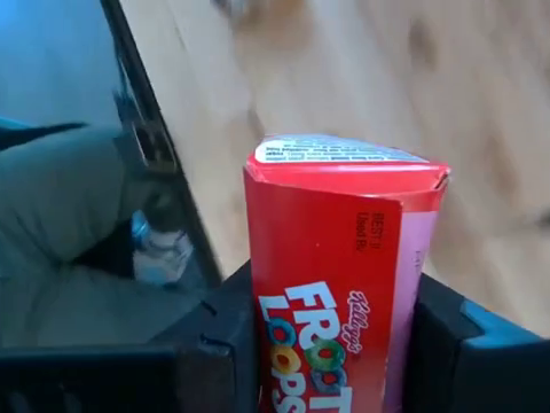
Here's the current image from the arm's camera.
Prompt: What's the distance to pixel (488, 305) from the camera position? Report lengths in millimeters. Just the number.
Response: 290

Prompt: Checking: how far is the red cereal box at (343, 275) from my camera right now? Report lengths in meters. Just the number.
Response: 0.067

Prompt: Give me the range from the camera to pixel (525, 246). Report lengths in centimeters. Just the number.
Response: 28.1

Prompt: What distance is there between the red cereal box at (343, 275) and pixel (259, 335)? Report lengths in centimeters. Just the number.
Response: 2.5

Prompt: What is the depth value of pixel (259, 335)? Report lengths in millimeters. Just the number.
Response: 80

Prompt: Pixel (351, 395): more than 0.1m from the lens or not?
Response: No.

